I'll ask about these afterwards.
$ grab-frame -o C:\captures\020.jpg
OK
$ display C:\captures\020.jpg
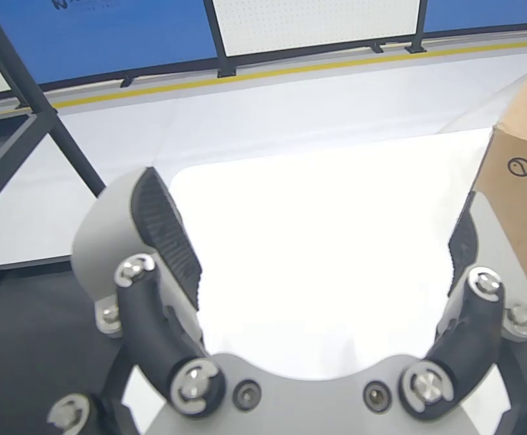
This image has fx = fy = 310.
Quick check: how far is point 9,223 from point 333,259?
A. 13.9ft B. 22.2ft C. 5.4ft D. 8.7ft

C

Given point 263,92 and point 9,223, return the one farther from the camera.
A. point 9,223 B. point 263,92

B

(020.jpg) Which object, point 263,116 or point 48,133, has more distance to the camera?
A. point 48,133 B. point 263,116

B

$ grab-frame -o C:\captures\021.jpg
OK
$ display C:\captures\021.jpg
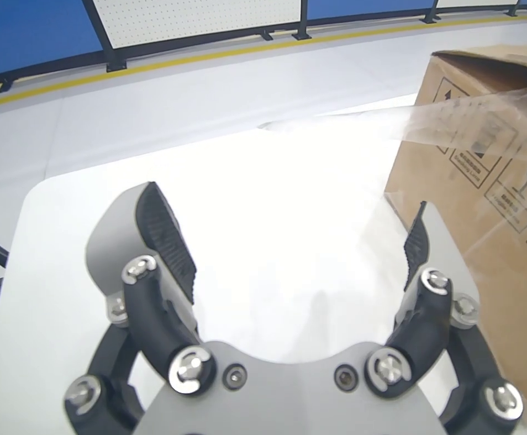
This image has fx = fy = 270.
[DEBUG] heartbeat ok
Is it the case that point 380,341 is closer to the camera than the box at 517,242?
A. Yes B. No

B

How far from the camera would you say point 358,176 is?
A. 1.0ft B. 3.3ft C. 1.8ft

A

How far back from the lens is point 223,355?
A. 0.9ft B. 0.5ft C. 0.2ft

C

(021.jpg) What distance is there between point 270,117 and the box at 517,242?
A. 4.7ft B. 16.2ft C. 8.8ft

A

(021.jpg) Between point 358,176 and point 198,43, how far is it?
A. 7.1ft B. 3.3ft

A

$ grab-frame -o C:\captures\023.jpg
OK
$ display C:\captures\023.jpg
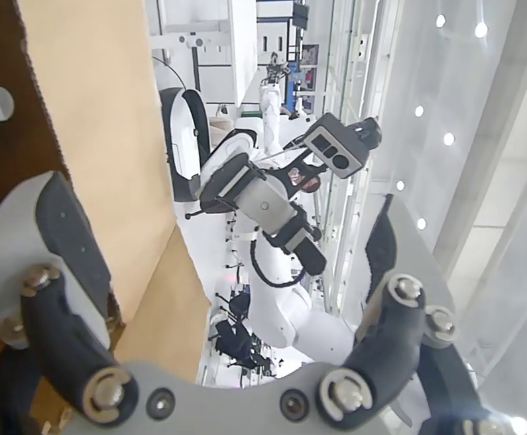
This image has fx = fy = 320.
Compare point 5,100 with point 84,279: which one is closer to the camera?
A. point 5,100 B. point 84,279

B

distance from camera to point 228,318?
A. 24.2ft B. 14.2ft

B

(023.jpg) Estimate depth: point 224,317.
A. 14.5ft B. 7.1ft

A

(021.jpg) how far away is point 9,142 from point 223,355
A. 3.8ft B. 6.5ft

B

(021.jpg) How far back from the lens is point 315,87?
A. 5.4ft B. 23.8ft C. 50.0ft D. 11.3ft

A

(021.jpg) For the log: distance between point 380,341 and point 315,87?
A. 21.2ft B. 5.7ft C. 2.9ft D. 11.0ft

B

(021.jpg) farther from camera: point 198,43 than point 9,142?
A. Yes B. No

A

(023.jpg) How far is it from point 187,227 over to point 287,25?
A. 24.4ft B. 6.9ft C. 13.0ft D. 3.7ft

B

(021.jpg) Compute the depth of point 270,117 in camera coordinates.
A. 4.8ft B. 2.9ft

A

